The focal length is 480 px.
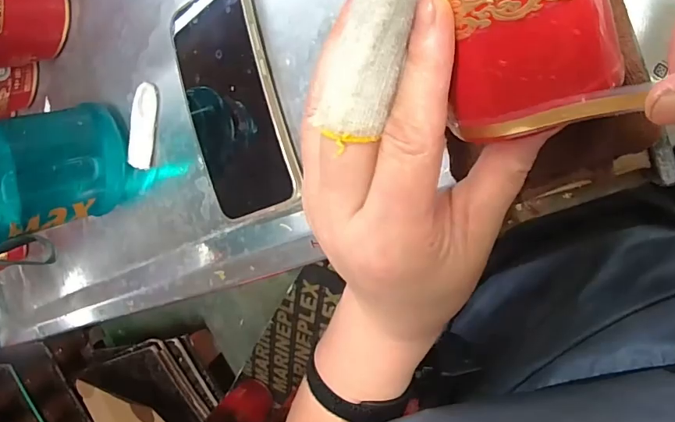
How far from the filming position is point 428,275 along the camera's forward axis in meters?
0.167

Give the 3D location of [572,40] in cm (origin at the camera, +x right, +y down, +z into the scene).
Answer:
(7.2, -5.4, 13.2)

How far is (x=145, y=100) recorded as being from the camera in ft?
1.189

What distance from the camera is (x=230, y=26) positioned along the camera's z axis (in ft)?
0.977

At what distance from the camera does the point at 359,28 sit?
0.444 ft

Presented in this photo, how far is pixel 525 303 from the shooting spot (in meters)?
0.312

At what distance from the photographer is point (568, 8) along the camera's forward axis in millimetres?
127

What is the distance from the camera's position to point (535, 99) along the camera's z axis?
0.143 metres

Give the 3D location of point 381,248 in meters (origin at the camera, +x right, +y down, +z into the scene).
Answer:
(0.014, 0.012, 0.158)

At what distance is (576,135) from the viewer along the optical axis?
193mm

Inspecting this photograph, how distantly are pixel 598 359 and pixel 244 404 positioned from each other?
74.2 cm

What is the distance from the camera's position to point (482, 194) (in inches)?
6.95

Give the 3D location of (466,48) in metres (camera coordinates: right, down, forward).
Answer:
(0.039, -0.052, 0.143)
